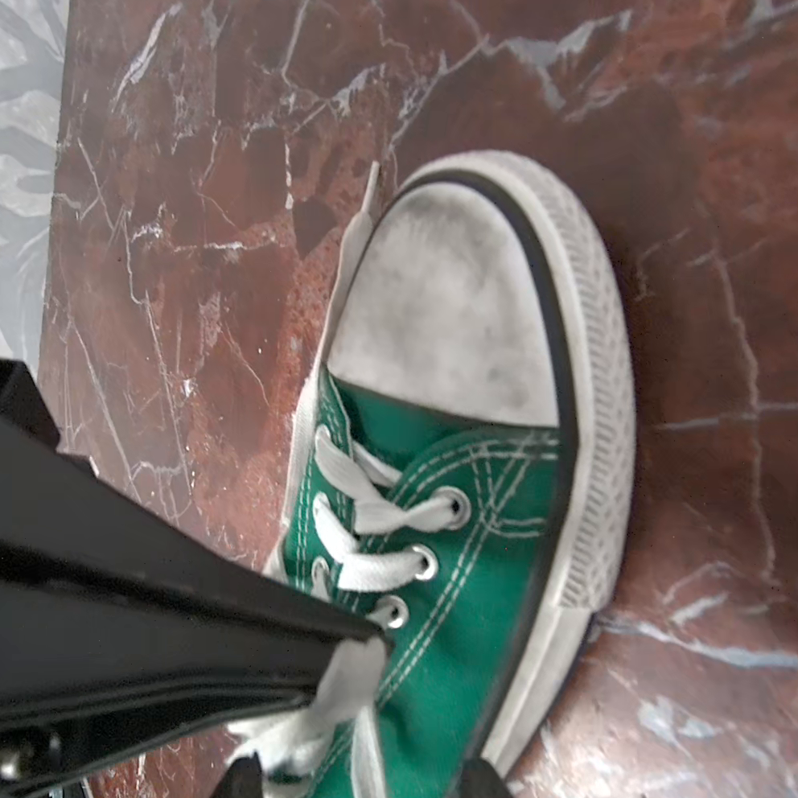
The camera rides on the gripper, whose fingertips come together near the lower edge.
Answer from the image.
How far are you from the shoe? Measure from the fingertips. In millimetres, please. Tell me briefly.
The shoe lies roughly 59 millimeters from the fingertips.
